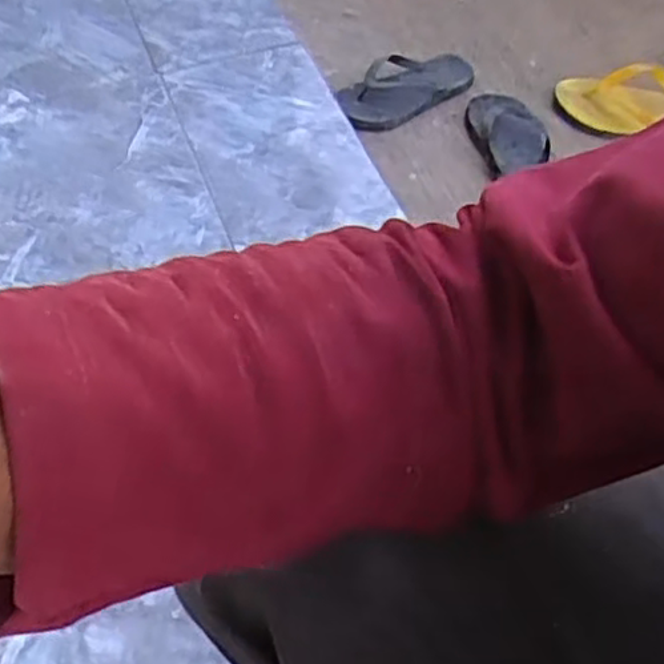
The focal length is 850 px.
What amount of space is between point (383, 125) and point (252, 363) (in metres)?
0.950

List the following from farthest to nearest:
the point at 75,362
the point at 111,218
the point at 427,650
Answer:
1. the point at 111,218
2. the point at 427,650
3. the point at 75,362

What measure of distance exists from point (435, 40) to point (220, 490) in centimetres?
110.6

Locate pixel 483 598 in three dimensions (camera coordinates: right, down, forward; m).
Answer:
(0.058, 0.102, 0.324)

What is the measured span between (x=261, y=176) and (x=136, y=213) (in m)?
0.152

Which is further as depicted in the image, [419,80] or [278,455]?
[419,80]

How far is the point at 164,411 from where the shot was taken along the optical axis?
0.653 ft

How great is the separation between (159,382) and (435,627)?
17.4cm

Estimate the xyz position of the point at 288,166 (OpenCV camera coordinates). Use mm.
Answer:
(-53, -198, 1020)

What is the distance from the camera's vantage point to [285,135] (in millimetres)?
1051

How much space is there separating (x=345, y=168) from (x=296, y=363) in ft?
2.679

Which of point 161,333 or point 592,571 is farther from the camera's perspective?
point 592,571

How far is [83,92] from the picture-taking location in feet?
3.628

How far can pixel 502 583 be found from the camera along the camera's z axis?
32.6 cm

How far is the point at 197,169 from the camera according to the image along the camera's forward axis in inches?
40.04

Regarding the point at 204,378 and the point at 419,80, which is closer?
the point at 204,378

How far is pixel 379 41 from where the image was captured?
123.3 cm

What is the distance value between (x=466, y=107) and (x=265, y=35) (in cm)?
29.9

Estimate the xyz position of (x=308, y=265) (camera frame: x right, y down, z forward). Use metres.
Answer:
(-0.007, -0.019, 0.239)

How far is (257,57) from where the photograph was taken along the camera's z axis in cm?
115.4

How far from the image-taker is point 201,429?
0.207 metres

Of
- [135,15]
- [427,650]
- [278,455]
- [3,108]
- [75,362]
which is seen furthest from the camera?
[135,15]

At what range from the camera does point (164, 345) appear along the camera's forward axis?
0.670ft
